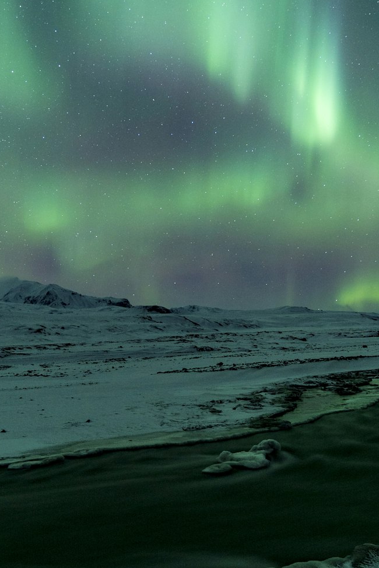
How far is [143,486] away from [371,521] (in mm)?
2209

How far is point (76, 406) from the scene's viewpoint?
9.31 metres

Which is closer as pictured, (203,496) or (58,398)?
(203,496)

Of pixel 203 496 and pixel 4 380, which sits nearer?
pixel 203 496

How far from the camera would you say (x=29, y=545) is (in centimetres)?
347

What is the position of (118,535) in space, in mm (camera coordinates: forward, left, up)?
(3614, 563, -1997)

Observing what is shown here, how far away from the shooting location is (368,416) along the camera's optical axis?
779 cm

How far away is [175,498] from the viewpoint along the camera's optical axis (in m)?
4.37

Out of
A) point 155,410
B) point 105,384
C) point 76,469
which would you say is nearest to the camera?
point 76,469

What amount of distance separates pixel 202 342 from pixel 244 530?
33357mm

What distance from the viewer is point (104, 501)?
4.37 meters

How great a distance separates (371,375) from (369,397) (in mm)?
4150

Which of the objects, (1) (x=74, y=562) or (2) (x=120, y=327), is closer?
(1) (x=74, y=562)

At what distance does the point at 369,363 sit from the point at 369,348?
850 centimetres

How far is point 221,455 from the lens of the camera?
5.47 m

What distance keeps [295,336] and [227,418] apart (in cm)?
3618

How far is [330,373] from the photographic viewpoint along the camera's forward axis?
14.5 metres

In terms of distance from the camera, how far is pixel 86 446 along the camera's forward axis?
631 cm

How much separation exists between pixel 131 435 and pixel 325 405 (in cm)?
407

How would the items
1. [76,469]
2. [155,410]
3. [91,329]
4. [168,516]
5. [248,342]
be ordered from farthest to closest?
[91,329], [248,342], [155,410], [76,469], [168,516]

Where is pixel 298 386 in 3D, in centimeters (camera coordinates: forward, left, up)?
(1181, -282, -267)

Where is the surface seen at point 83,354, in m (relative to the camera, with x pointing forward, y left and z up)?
(25.45, 5.96, -3.99)

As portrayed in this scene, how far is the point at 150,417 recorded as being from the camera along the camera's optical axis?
27.1ft
